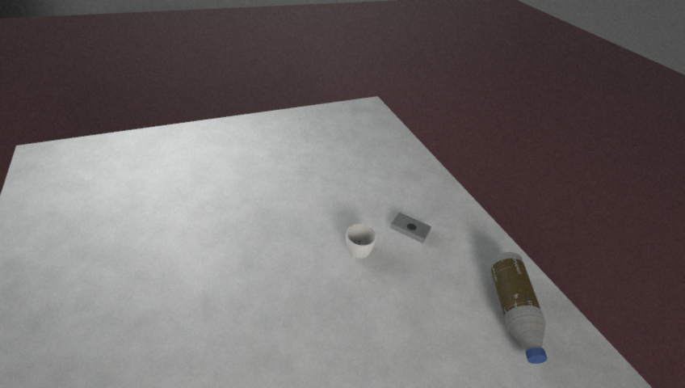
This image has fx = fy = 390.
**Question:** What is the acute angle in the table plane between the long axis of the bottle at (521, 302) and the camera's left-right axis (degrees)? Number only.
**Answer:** 87

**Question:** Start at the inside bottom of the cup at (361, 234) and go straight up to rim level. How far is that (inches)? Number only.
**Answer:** 1.8

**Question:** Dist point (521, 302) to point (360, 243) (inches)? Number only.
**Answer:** 12.6

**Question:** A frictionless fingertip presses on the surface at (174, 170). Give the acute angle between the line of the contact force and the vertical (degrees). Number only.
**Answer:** 0

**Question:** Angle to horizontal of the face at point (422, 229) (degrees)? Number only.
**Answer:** 0

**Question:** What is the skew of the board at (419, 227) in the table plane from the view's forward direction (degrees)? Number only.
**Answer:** 63

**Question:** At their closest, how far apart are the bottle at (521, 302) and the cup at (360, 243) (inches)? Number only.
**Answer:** 9.1

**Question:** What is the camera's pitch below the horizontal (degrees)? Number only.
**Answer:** 42

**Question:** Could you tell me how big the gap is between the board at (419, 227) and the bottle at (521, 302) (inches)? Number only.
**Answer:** 5.4

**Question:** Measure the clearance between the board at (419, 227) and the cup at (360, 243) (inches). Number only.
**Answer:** 2.7

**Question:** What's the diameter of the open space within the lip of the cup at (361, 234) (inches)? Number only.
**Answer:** 2.3

